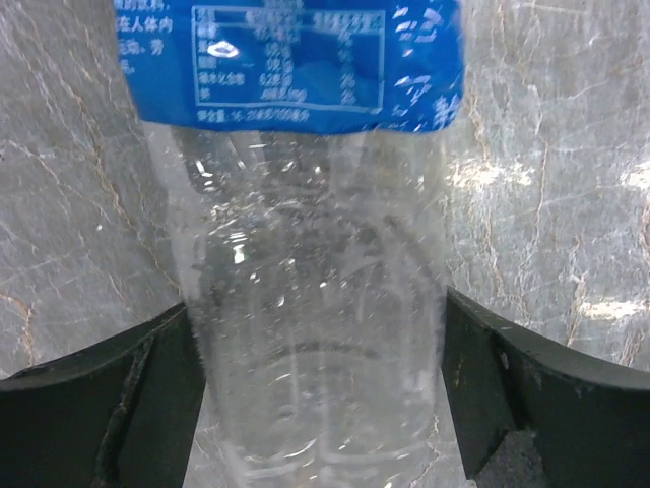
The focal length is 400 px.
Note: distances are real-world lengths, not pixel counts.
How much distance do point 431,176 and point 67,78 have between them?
0.116 meters

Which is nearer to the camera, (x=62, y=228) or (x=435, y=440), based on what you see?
(x=62, y=228)

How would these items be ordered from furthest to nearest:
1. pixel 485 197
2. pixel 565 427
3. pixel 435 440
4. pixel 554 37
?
pixel 435 440 > pixel 485 197 > pixel 554 37 > pixel 565 427

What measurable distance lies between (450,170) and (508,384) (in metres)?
0.073

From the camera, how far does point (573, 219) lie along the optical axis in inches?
5.48

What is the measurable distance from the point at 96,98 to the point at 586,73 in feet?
0.492

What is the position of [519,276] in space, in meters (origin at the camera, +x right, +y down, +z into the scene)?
(0.071, 0.011, 0.149)

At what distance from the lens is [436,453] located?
7.47 inches

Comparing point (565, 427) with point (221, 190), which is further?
point (221, 190)

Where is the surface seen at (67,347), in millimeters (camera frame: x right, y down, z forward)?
(-109, 42, 162)

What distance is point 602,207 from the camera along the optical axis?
137 millimetres

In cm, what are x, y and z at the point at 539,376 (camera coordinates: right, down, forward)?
(3.8, 2.4, 7.2)

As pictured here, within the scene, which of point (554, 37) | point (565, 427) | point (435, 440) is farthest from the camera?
point (435, 440)

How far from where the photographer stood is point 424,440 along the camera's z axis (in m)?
0.182

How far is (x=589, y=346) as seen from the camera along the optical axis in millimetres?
163

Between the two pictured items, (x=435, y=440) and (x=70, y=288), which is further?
(x=435, y=440)

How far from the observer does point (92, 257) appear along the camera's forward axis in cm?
14.5

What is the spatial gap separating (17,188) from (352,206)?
0.374ft

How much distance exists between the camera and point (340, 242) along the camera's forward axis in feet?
0.420

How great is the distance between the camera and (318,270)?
0.132 m

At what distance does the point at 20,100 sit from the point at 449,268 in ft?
0.498

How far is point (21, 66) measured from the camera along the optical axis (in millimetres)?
118

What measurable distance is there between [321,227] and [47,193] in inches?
3.75
